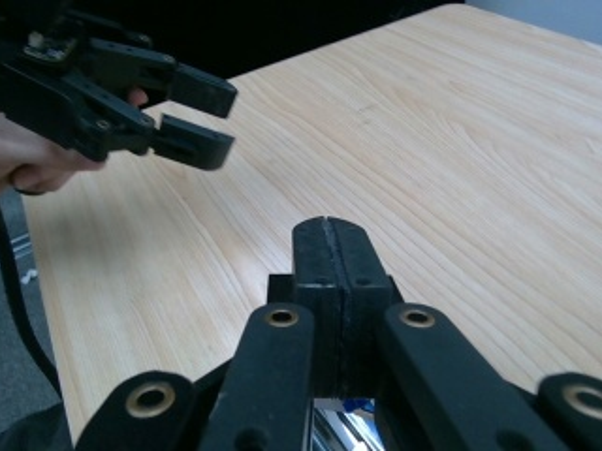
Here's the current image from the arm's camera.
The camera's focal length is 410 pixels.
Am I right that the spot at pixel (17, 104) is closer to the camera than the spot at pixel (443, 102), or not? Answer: yes
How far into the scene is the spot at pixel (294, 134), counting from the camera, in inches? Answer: 15.1 inches
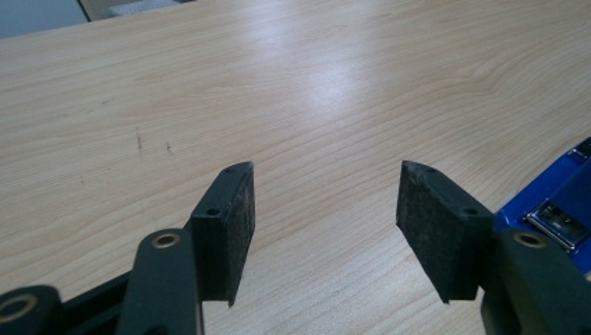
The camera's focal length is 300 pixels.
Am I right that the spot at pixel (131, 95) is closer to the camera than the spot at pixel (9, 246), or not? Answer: no
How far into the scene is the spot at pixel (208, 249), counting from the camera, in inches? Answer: 2.8 inches
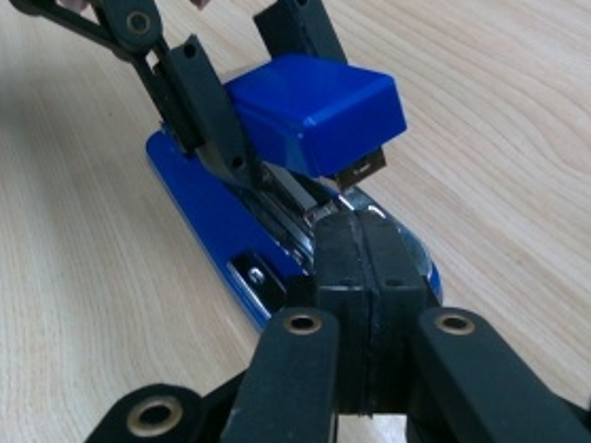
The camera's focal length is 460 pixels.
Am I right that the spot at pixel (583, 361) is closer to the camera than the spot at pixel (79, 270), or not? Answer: yes
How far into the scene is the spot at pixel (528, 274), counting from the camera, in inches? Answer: 5.9 inches
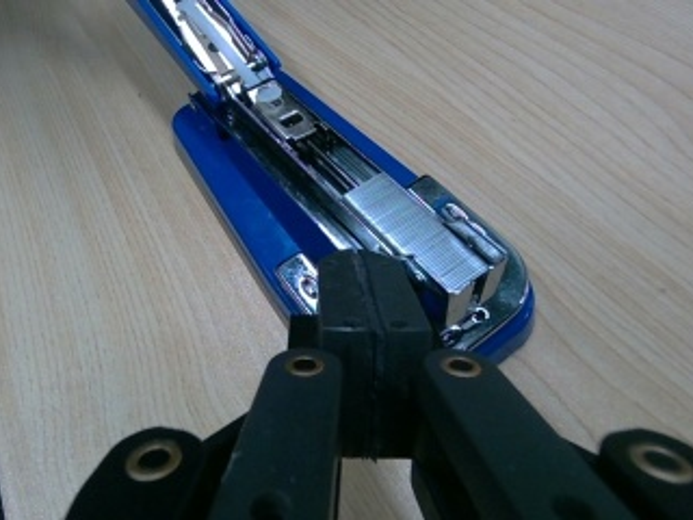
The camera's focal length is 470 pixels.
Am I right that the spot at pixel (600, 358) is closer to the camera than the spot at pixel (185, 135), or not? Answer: yes
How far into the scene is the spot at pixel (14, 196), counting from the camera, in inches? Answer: 6.4 inches
